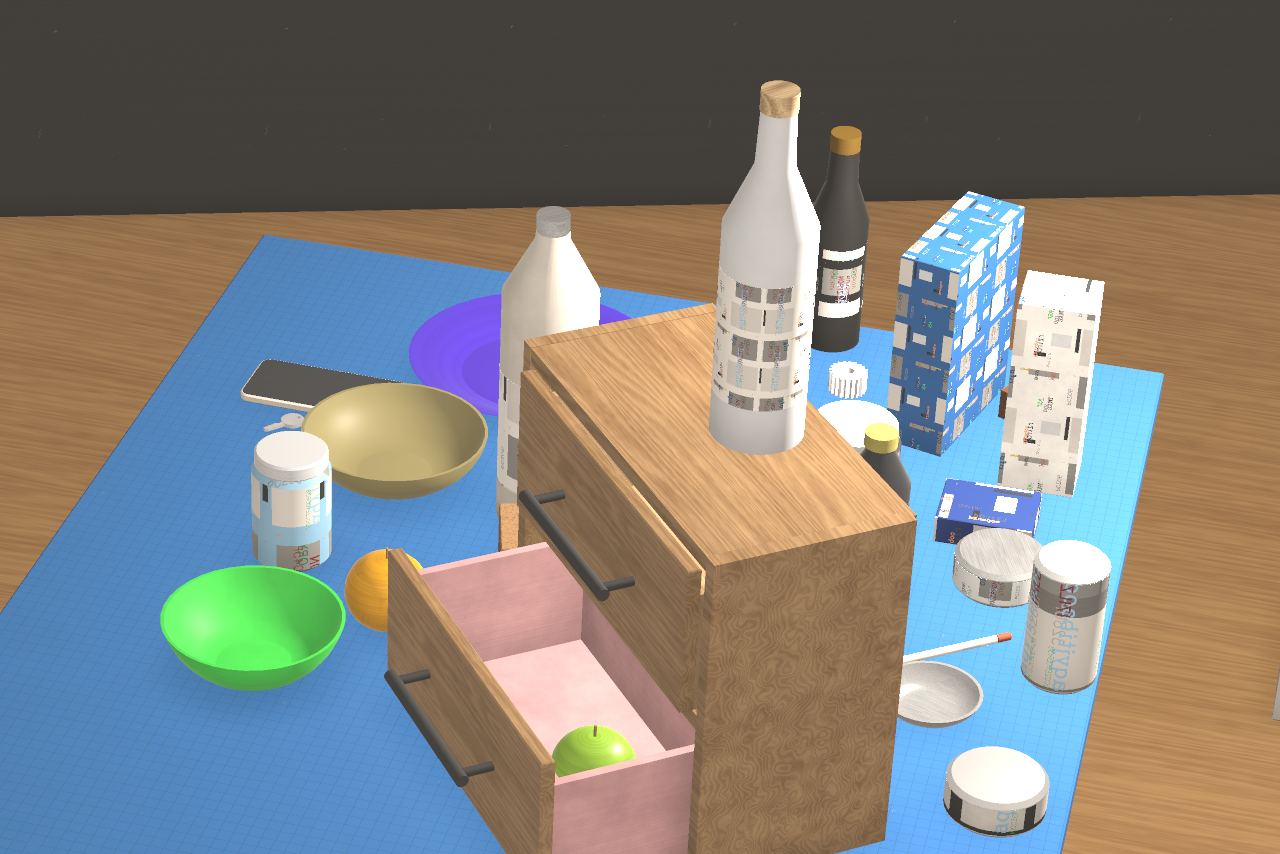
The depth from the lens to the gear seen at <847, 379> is 3.46 m.
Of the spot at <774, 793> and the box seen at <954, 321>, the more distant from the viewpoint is the box seen at <954, 321>.
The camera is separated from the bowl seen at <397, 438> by 3.36 m.
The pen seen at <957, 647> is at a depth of 3.11 m.
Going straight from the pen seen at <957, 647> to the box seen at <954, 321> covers 0.35 m.
